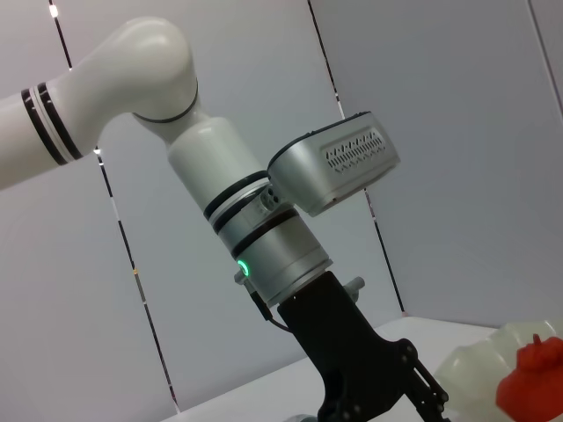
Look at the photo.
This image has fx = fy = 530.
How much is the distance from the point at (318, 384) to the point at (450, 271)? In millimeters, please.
About 254 mm.
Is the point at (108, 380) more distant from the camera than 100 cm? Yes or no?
No.
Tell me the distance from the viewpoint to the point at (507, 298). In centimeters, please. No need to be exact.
About 70 cm.
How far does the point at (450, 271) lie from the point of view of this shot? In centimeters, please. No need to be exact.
About 79 cm.
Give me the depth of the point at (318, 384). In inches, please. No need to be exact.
About 29 in.
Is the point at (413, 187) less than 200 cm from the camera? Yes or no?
Yes.
